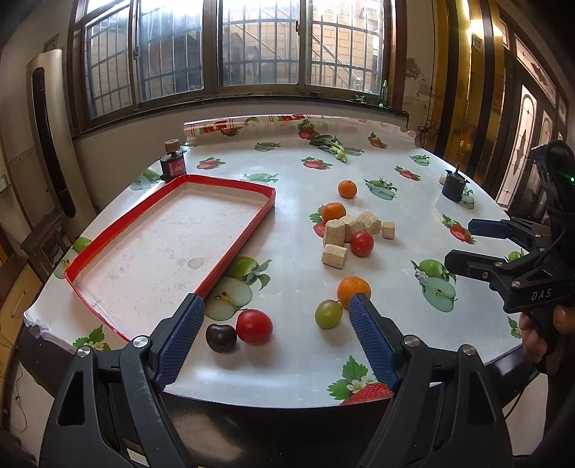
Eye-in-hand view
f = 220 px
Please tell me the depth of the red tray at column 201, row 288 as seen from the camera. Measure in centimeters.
20.6 centimeters
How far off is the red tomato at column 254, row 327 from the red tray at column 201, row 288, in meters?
0.067 meters
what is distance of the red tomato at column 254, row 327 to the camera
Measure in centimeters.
17.6 centimeters
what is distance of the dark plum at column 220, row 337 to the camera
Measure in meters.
0.170 meters
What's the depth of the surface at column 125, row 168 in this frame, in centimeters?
148.0 centimeters
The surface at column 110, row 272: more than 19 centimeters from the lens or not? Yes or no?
yes
